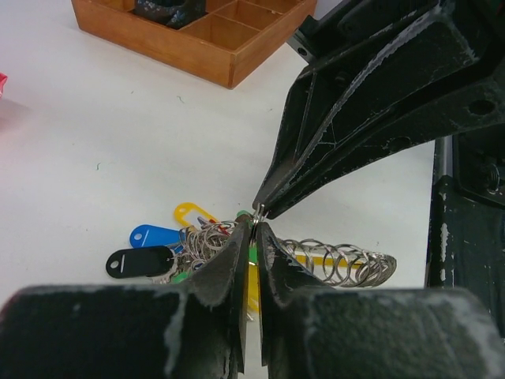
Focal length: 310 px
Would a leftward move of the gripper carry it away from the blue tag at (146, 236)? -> No
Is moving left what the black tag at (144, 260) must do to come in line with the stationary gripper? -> No
